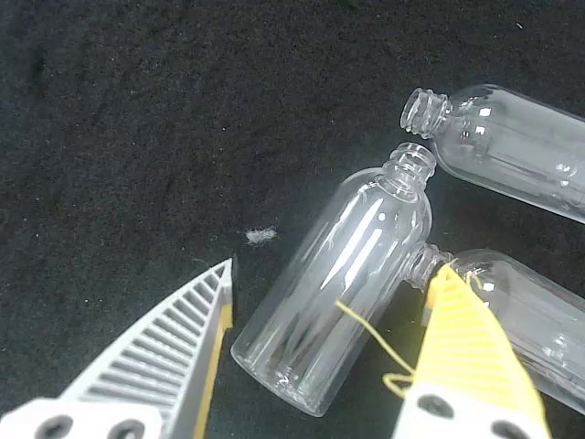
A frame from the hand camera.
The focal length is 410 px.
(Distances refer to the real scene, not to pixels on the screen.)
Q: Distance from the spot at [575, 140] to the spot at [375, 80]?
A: Approx. 87 millimetres.
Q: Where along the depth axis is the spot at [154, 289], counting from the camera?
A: Approx. 176 millimetres.
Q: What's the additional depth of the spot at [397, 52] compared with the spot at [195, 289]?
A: Approx. 89 millimetres.
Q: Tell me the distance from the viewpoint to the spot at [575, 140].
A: Approx. 149 millimetres.
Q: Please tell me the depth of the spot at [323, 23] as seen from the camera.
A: Approx. 203 millimetres.
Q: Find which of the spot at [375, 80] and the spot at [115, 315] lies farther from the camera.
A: The spot at [375, 80].
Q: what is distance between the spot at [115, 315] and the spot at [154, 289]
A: Approx. 19 millimetres.
